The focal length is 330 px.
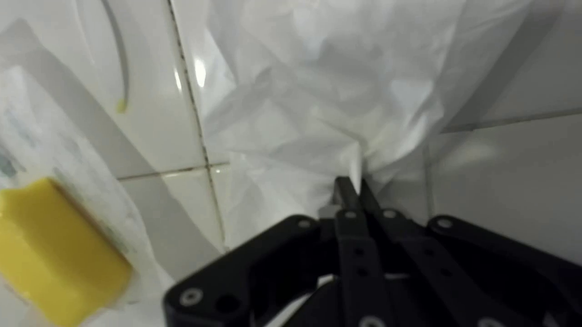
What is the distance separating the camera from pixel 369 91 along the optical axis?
0.152 meters

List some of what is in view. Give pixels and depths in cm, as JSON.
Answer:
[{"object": "napkin", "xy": [318, 100], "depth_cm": 15.5}, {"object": "bench", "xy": [509, 177], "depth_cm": 16.6}]

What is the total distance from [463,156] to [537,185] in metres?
0.040

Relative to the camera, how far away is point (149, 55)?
0.542ft

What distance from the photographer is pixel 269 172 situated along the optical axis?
16.8 cm

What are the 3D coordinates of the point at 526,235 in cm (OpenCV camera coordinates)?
(12.1, 3.7, 17.3)

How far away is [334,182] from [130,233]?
108mm

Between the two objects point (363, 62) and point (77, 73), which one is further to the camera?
point (77, 73)

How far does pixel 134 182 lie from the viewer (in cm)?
18.4

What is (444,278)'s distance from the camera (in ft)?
0.284

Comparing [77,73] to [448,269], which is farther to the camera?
[77,73]

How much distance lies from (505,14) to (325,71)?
0.077 m

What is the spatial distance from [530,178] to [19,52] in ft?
0.867

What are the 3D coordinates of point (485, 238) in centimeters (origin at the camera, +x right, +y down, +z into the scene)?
(6.4, 2.5, 11.1)

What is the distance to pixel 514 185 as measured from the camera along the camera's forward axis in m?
0.167

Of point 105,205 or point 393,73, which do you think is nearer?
point 393,73

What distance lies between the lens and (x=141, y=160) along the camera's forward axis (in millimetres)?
180

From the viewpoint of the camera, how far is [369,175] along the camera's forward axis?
0.162 metres
